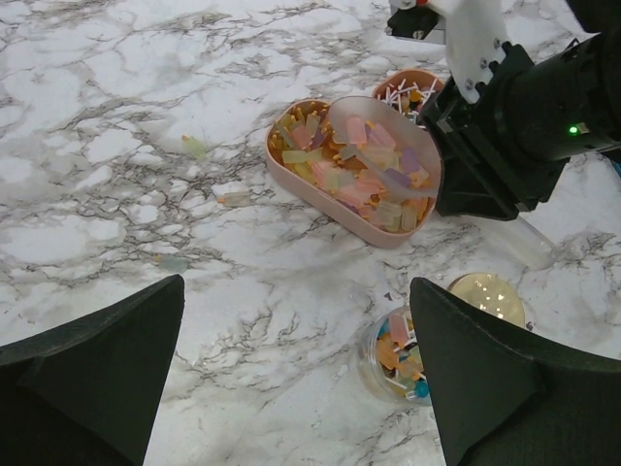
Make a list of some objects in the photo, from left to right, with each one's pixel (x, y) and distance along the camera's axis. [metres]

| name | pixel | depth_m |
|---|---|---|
| small pink container | [290, 181] | 0.404 |
| glass jar | [388, 353] | 0.350 |
| gold jar lid | [491, 294] | 0.394 |

